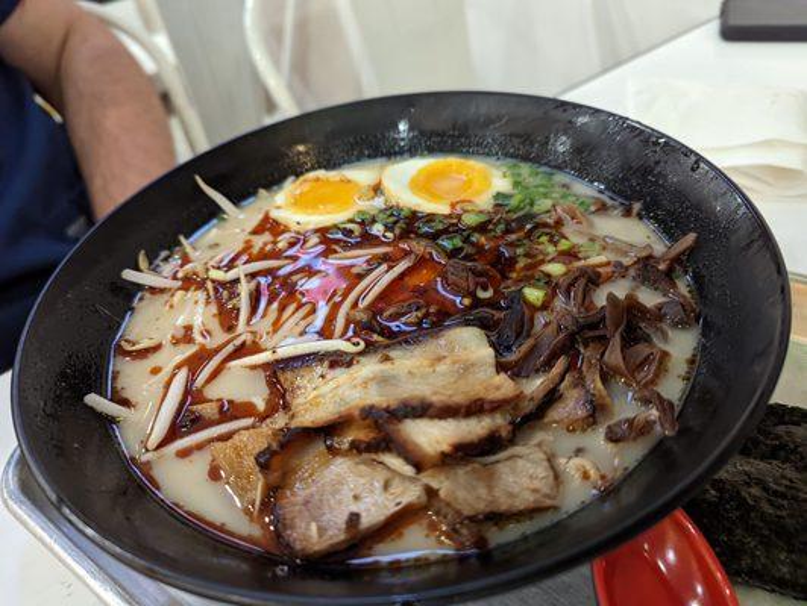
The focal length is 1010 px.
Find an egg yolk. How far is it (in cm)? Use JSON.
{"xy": [451, 181], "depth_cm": 41.9}
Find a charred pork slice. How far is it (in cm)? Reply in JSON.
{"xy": [402, 382], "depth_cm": 30.7}
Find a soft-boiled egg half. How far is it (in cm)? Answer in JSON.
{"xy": [443, 184], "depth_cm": 41.9}
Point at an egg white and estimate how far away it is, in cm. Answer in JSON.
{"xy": [419, 203], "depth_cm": 41.1}
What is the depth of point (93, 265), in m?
0.370
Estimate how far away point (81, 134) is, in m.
0.520
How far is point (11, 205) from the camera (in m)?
0.457
